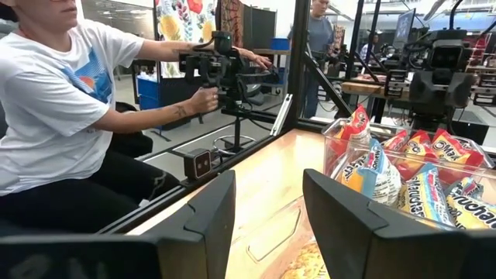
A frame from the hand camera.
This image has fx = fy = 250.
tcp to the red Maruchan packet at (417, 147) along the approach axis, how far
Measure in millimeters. About 296 mm.
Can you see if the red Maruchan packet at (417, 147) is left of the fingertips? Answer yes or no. No.
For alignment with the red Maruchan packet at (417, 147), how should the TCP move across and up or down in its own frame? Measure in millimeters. Right by 278 mm; down by 105 mm.
